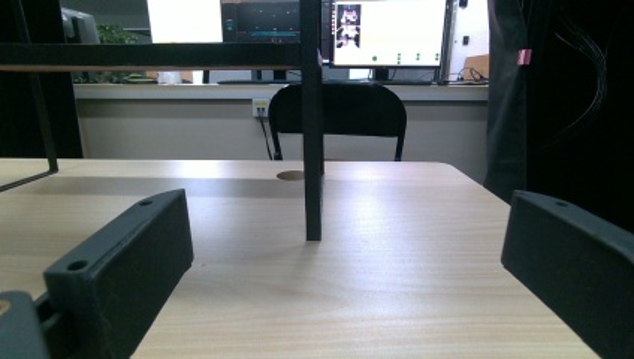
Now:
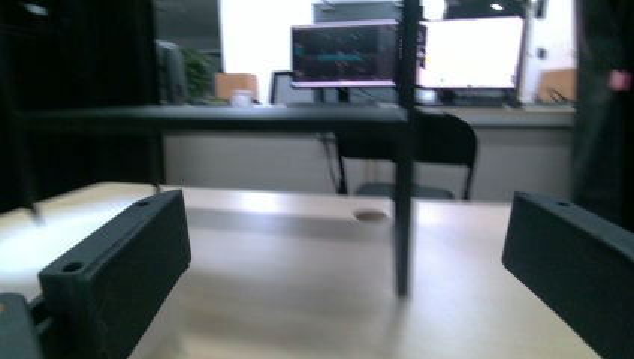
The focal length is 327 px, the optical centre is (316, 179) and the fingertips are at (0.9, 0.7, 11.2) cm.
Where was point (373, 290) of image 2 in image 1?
[290, 236]
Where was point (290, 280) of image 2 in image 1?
[210, 233]
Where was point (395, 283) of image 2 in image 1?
[305, 229]
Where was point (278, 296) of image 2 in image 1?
[196, 248]
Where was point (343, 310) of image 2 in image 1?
[256, 255]
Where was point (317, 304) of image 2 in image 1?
[236, 251]
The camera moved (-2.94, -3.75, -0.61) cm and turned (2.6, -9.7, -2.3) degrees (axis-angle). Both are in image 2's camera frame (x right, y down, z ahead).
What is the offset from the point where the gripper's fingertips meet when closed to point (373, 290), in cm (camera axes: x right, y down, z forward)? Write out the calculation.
In image 1: (290, 236)
Lens distortion: small
Without the rotation = (290, 236) rotated by (-2.6, 9.7, 2.3) degrees = (343, 251)
Shift in y = 251 - 290 = -39 px
Pixels from centre = 251 - 179 = 72 px
Depth = (focal length · move down - pixels from centre · move ahead) / shift = (327 · (-3.75) - 72 · (-0.61)) / (-39) = (-1226.25 - (-43.92)) / (-39) = -1182.33 / (-39) = 30.3 cm
Right of the camera = (x - centre x) · depth / focal length = (373 - 316) · 30.3 / 327 = 5.3 cm
Down from the camera = (y - centre y) · depth / focal length = (290 - 179) · 30.3 / 327 = 10.3 cm
From the fingertips = (right, down, depth) - fingertips = (5.3, 10.3, 30.3) - (0.9, 0.7, 11.2) = (4.4, 9.6, 19.1) cm
Would the fingertips close on that exact spot? no
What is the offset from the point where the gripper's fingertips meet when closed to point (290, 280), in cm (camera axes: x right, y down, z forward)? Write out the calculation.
In image 1: (210, 233)
Lens distortion: small
Without the rotation = (210, 233) rotated by (-2.6, 9.7, 2.3) degrees = (266, 243)
Shift in y = 243 - 280 = -37 px
Pixels from centre = 243 - 179 = 64 px
Depth = (focal length · move down - pixels from centre · move ahead) / shift = (327 · (-3.75) - 64 · (-0.61)) / (-37) = (-1226.25 - (-39.04)) / (-37) = -1187.21 / (-37) = 32.1 cm
Right of the camera = (x - centre x) · depth / focal length = (290 - 316) · 32.1 / 327 = -2.6 cm
Down from the camera = (y - centre y) · depth / focal length = (280 - 179) · 32.1 / 327 = 9.9 cm
From the fingertips = (right, down, depth) - fingertips = (-2.6, 9.9, 32.1) - (0.9, 0.7, 11.2) = (-3.5, 9.2, 20.9) cm
Would the fingertips close on that exact spot? no
